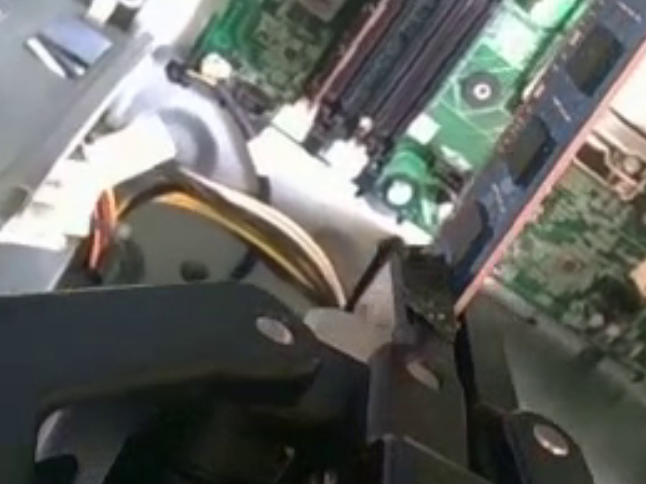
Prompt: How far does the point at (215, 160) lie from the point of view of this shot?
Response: 350 mm.

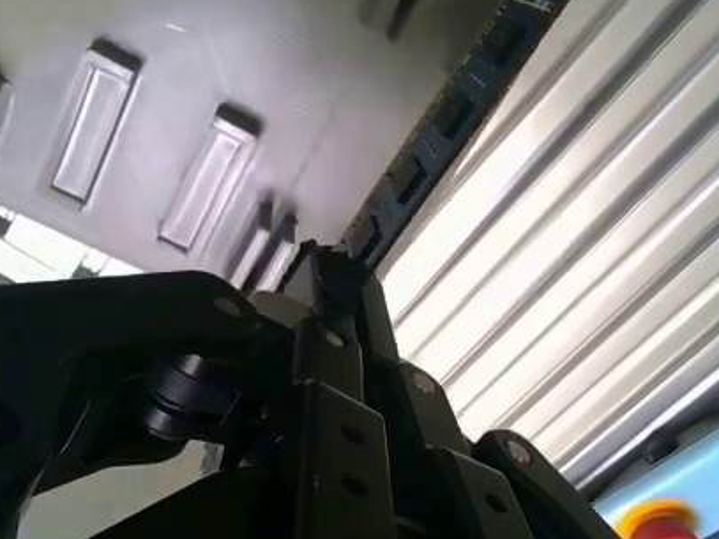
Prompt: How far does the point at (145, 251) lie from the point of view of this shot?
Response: 274 mm.

